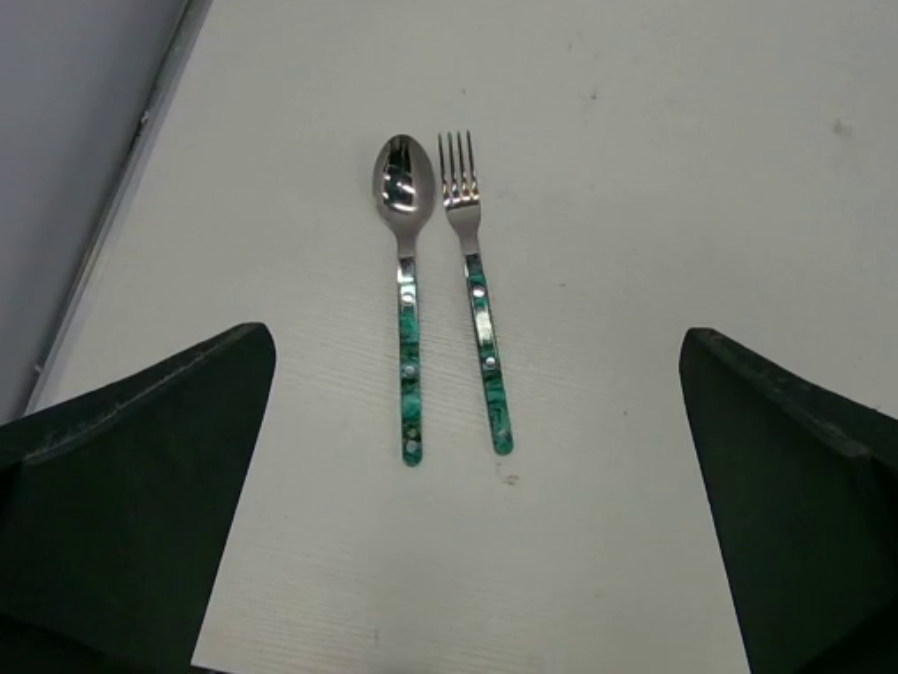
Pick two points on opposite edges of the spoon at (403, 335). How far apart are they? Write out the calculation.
True size ≈ 20.7 cm
Edges: (403, 135), (403, 460)
Size in the image = 460 - 135 = 325 px
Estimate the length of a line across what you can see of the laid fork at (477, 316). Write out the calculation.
True size ≈ 21.8 cm
Edges: (452, 132), (496, 451)
Size in the image = √((496 - 452)² + (451 - 132)²) = 322 px
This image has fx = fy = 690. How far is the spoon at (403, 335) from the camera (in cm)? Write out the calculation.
Distance = focal length · true size / size in the image = 690 · 20.7 / 325 = 43.9 cm
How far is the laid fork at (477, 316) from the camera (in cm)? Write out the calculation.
Distance = focal length · true size / size in the image = 690 · 21.8 / 322 = 46.7 cm
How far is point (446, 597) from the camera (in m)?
0.410
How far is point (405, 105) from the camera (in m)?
0.491
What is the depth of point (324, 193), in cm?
46.9
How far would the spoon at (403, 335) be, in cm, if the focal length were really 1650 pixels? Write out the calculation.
Distance = focal length · true size / size in the image = 1650 · 20.7 / 325 = 105.1 cm
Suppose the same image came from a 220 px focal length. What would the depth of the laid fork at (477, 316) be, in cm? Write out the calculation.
Distance = focal length · true size / size in the image = 220 · 21.8 / 322 = 14.9 cm
